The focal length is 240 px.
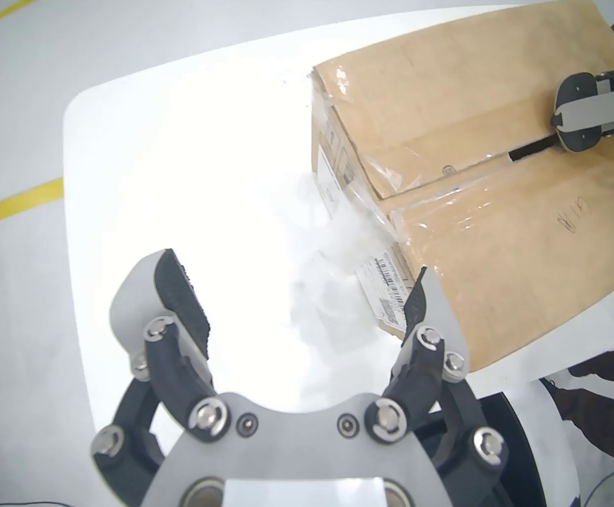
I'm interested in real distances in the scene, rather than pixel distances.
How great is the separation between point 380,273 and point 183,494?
0.21 m

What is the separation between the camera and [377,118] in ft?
0.56

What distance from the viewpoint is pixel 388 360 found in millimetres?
304

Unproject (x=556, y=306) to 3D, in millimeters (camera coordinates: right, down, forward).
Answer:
(178, 37, 161)

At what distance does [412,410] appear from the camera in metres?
0.07

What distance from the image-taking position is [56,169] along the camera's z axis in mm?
966

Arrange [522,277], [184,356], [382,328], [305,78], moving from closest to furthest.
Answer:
1. [184,356]
2. [522,277]
3. [382,328]
4. [305,78]

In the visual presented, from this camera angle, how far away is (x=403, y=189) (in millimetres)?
166

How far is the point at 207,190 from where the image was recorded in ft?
1.09

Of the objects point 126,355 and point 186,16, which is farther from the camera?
point 186,16

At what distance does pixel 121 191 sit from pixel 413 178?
387mm

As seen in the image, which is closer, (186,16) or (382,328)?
(382,328)

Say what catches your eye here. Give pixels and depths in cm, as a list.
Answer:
- box (462, 93): 17.8 cm
- barcode label (388, 292): 22.6 cm

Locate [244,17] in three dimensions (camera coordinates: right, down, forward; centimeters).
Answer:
(-30.7, -116.1, 110.0)

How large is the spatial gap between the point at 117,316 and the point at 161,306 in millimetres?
18

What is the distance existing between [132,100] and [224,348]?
1.345 feet

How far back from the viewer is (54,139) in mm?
987

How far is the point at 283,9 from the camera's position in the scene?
3.646ft
